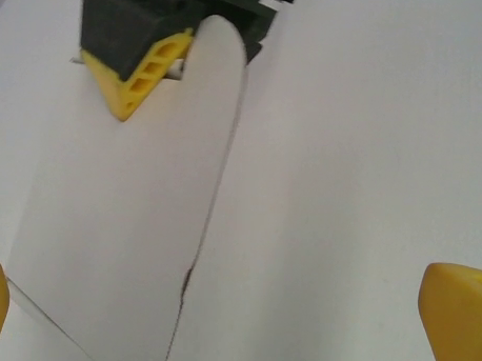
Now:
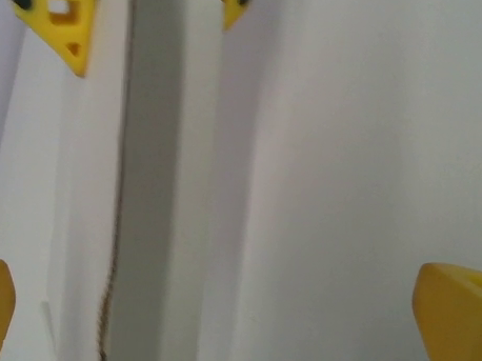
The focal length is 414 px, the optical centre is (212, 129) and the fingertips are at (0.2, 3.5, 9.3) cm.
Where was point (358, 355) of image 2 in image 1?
out of view
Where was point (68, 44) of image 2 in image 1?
[128, 102]
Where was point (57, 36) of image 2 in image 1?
[127, 97]
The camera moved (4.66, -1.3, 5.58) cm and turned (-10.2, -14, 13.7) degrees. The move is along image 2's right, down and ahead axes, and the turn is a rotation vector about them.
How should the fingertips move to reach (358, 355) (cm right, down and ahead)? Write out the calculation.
Same point in image 1: out of view, so can't triangulate
Depth by eye ≈ 19.4 cm
Right of the camera = (x − centre x) × depth / focal length = (358 − 212) × 19.4 / 414 = 6.8 cm
Down from the camera = (y − centre y) × depth / focal length = (355 − 129) × 19.4 / 414 = 10.6 cm
From the fingertips = (right, down, depth) − fingertips = (6.8, 10.6, 19.4) − (0.2, 3.5, 9.3) = (6.6, 7.1, 10.1) cm
Is that point where the fingertips would close? no
